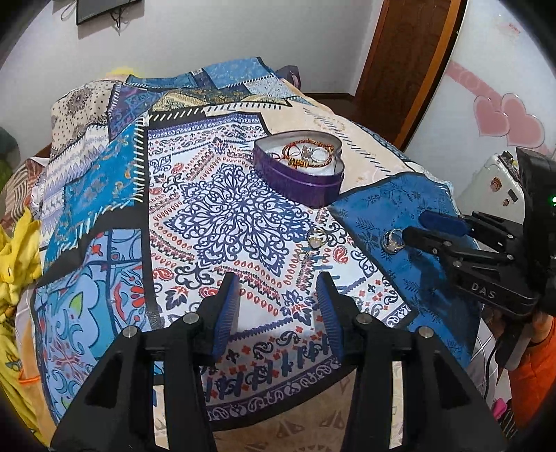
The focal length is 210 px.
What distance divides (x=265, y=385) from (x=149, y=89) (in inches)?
28.84

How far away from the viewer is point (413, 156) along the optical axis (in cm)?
104.4

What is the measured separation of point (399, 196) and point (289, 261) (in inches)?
5.78

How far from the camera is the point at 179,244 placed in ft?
0.503

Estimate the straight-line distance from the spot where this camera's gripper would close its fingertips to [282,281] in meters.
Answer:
0.023

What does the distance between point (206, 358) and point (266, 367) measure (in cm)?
5.2

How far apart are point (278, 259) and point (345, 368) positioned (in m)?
0.095

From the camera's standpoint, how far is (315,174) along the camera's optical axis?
0.587 feet

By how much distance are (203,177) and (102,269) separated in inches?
5.52

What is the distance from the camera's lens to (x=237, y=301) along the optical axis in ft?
0.362

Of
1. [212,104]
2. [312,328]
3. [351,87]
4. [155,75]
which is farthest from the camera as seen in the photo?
[351,87]

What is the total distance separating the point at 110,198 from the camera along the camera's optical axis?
16.8 cm

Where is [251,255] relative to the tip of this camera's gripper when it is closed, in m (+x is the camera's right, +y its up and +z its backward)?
(-0.020, 0.012, -0.023)

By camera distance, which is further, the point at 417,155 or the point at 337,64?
the point at 337,64

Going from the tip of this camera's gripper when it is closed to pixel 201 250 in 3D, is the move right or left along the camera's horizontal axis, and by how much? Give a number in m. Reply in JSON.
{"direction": "left", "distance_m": 0.058}

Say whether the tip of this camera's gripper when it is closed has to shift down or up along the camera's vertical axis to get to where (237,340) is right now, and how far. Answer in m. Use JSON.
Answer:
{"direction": "down", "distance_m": 0.029}

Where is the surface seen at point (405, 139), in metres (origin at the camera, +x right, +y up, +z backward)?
(0.742, 0.494, -1.020)

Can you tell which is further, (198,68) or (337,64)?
(337,64)

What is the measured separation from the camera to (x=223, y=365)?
0.305 feet

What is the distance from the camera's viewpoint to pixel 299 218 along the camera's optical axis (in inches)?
7.70

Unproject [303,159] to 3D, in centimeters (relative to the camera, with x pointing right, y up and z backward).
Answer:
(2.6, 6.7, -21.5)

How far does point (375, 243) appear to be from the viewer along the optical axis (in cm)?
18.0

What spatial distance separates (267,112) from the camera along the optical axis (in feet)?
1.000

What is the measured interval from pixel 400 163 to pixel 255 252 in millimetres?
248

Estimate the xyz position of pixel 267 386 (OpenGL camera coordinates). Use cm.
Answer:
(-0.6, -8.8, -9.1)

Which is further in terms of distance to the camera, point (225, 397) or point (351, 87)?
point (351, 87)

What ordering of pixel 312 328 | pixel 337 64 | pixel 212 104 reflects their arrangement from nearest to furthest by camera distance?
pixel 312 328
pixel 212 104
pixel 337 64
